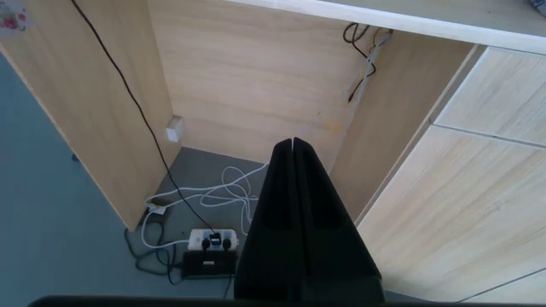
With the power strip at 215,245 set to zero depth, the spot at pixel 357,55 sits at -18.8 centimeters.
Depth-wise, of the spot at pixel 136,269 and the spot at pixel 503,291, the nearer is the spot at pixel 503,291.
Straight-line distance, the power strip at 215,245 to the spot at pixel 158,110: 54.2 centimeters.
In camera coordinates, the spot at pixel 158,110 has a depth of 104.5 centimeters.
